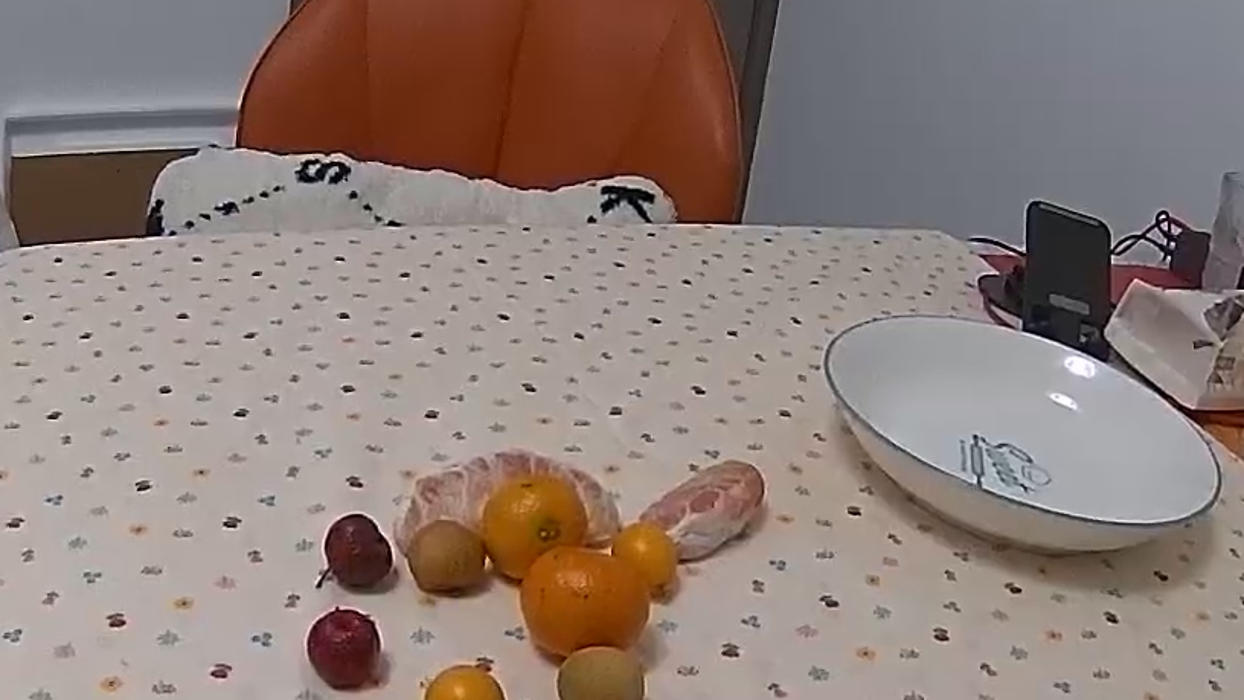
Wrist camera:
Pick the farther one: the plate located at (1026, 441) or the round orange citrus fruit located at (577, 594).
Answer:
The plate
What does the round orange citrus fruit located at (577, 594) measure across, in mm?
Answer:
~42 millimetres
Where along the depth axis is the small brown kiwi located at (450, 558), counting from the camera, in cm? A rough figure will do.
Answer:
~41 centimetres
